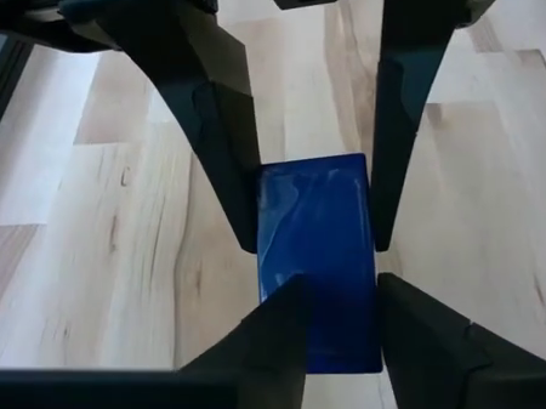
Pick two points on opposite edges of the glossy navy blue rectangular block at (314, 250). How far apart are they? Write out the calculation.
True size ≈ 5.9 cm
Edges: (308, 159), (323, 373)
Size in pixels = √((323 − 308)² + (373 − 159)²) = 215 px
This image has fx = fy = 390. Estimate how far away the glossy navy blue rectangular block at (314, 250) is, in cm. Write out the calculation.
Depth = focal length × true size / size in pixels = 390 × 5.9 / 215 = 10.7 cm
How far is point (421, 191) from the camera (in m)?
0.215
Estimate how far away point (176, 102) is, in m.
0.105
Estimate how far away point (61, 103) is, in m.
0.256
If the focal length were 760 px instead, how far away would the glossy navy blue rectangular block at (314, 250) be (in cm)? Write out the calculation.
Depth = focal length × true size / size in pixels = 760 × 5.9 / 215 = 20.9 cm
